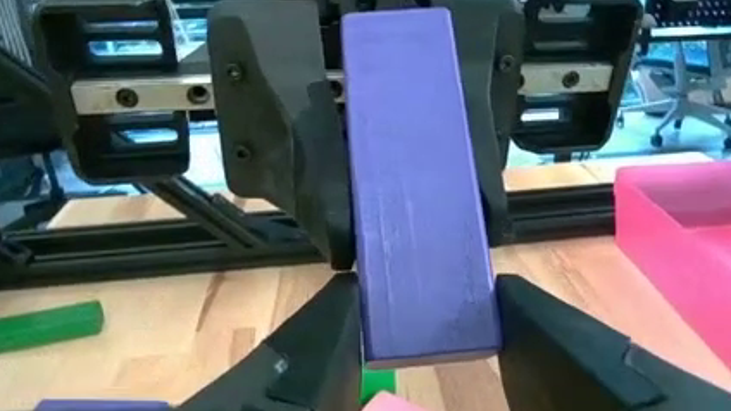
**If the green block at (28, 330) were pushed to the left in the image, would it end up nearer the photo's centre?
A: yes
B: no**
B

**Suppose you stand behind the camera facing the same way. Which shoulder, left or right, is the green block at (28, 330) farther from?
A: right
B: left**
A

**If a sonar at the camera pinged, whose echo would come back last, the blue-purple block at (423, 254) or the green block at (28, 330)?
A: the green block
B: the blue-purple block**
A

**For a time-of-flight sensor at the lens, would the green block at (28, 330) or the blue-purple block at (423, 254) return its echo earlier? Choose the green block at (28, 330) or the blue-purple block at (423, 254).
A: the green block
B: the blue-purple block**
B

**Going from the top of the image toward the bottom, which do you get to later: the green block at (28, 330) or the blue-purple block at (423, 254)?
A: the blue-purple block
B: the green block**
B

